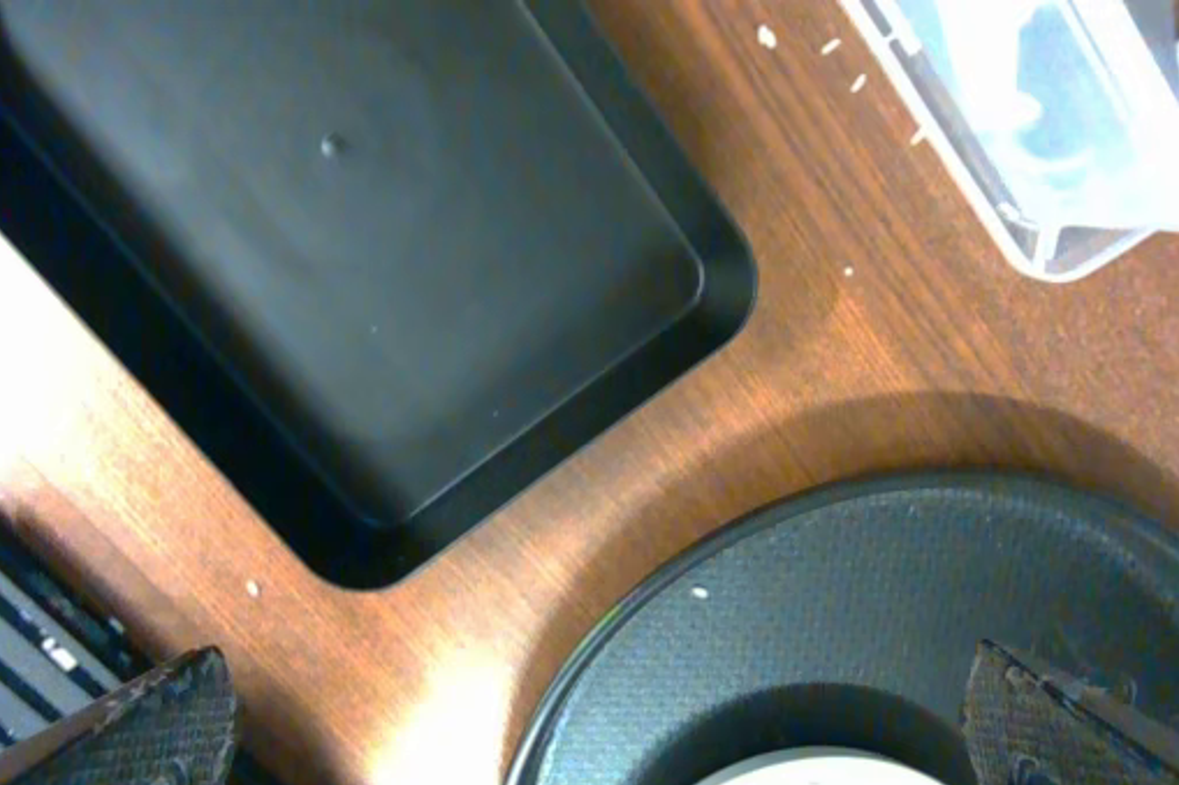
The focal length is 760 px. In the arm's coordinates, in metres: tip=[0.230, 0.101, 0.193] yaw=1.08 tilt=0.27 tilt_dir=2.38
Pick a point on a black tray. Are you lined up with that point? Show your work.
Black tray: pixel (360, 207)
Where the gripper would land: (566, 403)
Offset right in the image ≈ -0.077 m
Offset up in the image ≈ 0.074 m
Image right, in the arm's axes = (cos(yaw), sin(yaw)) = (cos(1.08), sin(1.08)) = (0.471, 0.882)
Image up, in the arm's axes = (-sin(yaw), cos(yaw)) = (-0.882, 0.471)
Move = offset right × image right + offset up × image up = -0.077 × (0.471, 0.882) + 0.074 × (-0.882, 0.471) = (-0.102, -0.033) m
Goal = tip + move = (0.230, 0.101) + (-0.102, -0.033) = (0.128, 0.068) m
Length of the move = √((-0.102)² + (-0.033)²) = 0.107 m
Lined up (within 0.02 m)? 0.107 ≥ 0.02, so no
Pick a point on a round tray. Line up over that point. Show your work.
Round tray: pixel (786, 644)
Where the gripper would land: (566, 403)
Offset right in the image ≈ 0.096 m
Offset up in the image ≈ -0.107 m
Image right, in the arm's axes = (cos(yaw), sin(yaw)) = (cos(1.08), sin(1.08)) = (0.471, 0.882)
Image up, in the arm's axes = (-sin(yaw), cos(yaw)) = (-0.882, 0.471)
Move = offset right × image right + offset up × image up = 0.096 × (0.471, 0.882) + (-0.107) × (-0.882, 0.471) = (0.140, 0.034) m
Goal = tip + move = (0.230, 0.101) + (0.140, 0.034) = (0.370, 0.135) m
Length of the move = √(0.140² + 0.034²) = 0.144 m
Lined up before moving (within 0.02 m)? 0.144 ≥ 0.02, so no
